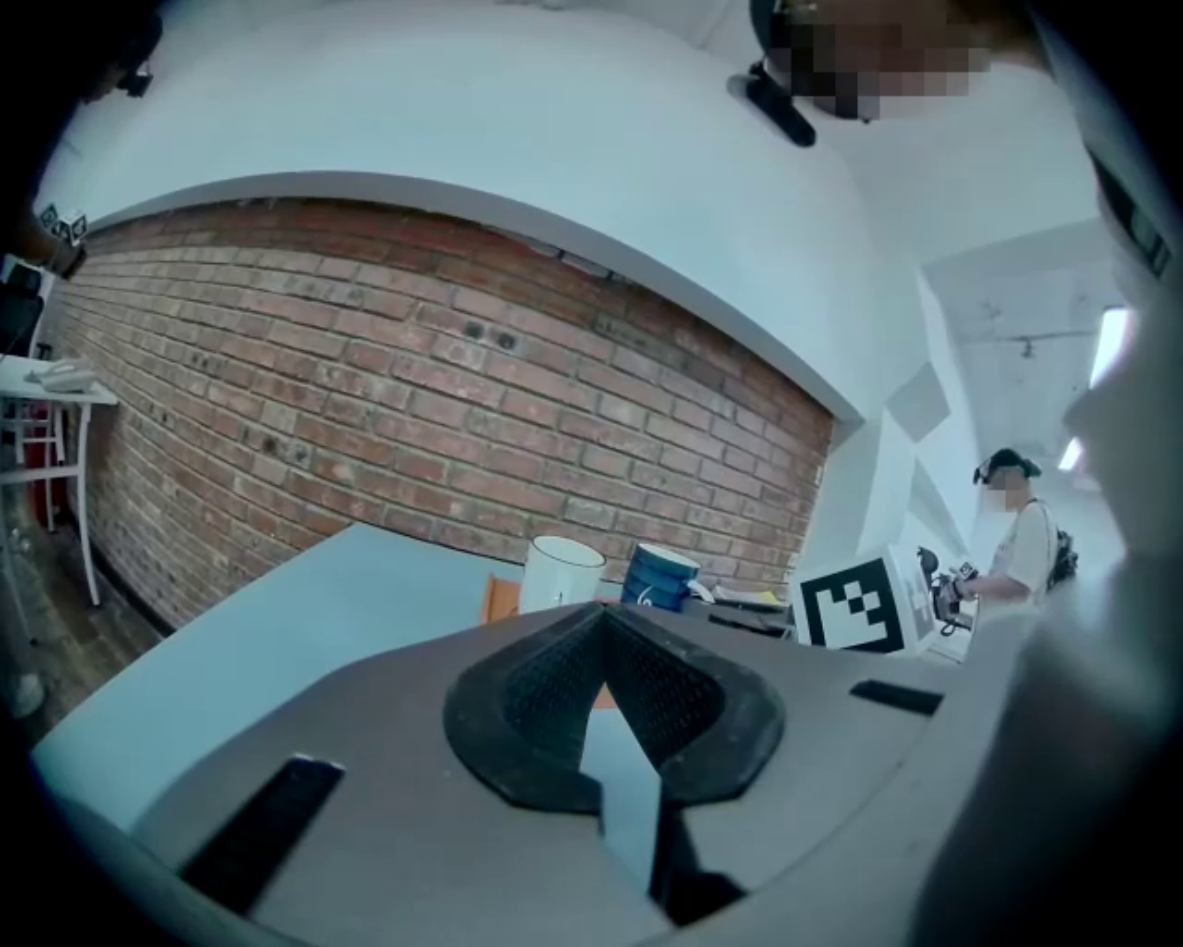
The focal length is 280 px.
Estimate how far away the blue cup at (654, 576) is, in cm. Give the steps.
Physical size ≈ 7.3 cm
Edges: (627, 572), (700, 584)
Size in the image = √((700 - 627)² + (584 - 572)²) = 74 px
Distance from the camera = focal length · physical size / size in the image = 280 · 7.3 / 74 = 27.6 cm
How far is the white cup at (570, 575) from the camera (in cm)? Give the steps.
Physical size ≈ 6.7 cm
Edges: (525, 575), (601, 575)
Size in the image = 601 - 525 = 76 px
Distance from the camera = focal length · physical size / size in the image = 280 · 6.7 / 76 = 24.7 cm
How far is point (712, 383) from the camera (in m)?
0.66
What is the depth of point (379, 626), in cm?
24.8
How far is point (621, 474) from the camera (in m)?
0.61
